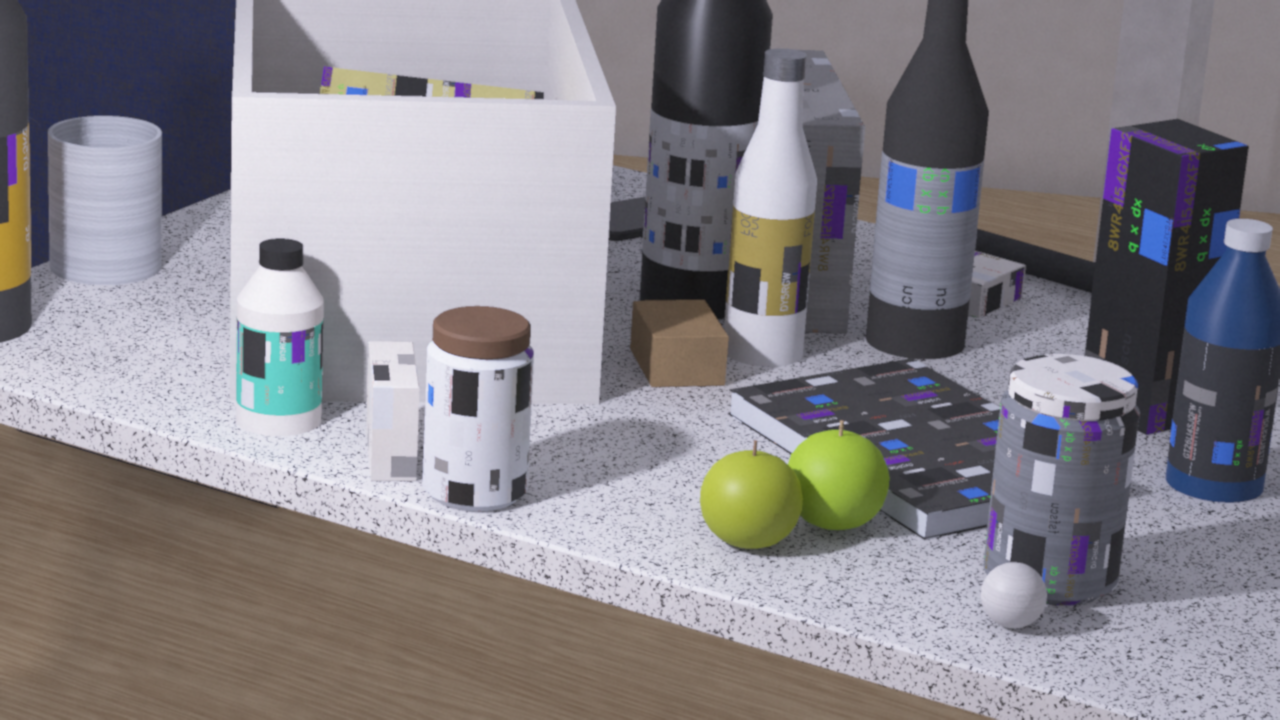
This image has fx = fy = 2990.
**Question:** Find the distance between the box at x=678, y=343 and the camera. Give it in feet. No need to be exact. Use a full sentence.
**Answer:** From the viewpoint of this photo, the box at x=678, y=343 is 7 ft away.

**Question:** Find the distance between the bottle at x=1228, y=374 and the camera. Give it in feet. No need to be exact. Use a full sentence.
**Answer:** From the viewpoint of this photo, the bottle at x=1228, y=374 is 7 ft away.

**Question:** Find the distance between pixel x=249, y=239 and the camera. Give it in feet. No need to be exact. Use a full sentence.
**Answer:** From the viewpoint of this photo, pixel x=249, y=239 is 7 ft away.

